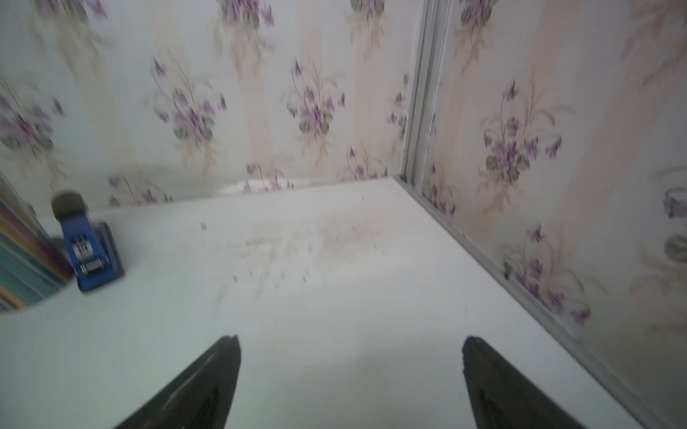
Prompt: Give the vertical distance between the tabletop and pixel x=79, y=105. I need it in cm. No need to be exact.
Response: 14 centimeters

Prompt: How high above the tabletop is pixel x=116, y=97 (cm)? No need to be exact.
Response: 15 centimeters

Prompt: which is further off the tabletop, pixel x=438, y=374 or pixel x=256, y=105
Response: Pixel x=256, y=105

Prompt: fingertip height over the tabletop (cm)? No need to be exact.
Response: 12 centimeters

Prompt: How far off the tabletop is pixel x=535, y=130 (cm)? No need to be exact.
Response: 14 centimeters

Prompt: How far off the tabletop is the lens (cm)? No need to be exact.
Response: 21 centimeters

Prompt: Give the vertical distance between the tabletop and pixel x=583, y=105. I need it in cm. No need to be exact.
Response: 17 centimeters

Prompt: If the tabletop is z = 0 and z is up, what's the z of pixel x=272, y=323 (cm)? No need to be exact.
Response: 0 centimeters

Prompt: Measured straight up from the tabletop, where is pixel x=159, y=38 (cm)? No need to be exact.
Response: 23 centimeters

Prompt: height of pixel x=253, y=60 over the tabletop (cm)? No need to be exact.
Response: 20 centimeters

